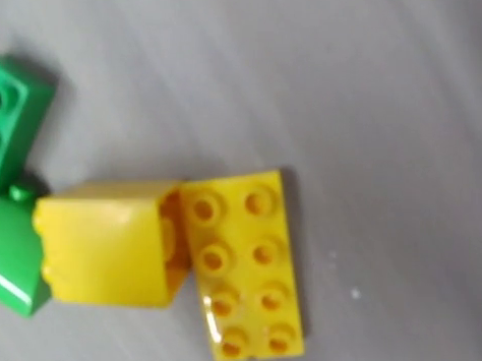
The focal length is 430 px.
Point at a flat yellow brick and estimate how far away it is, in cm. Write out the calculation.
Position in the image: (244, 264)
Endpoints: (196, 275), (293, 262)
Apparent span = √((293 − 196)² + (275 − 262)²) = 98 px
True span ≈ 3.1 cm
Distance from the camera = focal length × true span / apparent span = 430 × 3.1 / 98 = 13.6 cm
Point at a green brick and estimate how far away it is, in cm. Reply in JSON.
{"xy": [5, 261], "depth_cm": 11.3}
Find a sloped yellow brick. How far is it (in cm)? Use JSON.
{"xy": [108, 239], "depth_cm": 10.9}
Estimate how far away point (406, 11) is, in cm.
12.6
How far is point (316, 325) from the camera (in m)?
0.15
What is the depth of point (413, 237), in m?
0.14
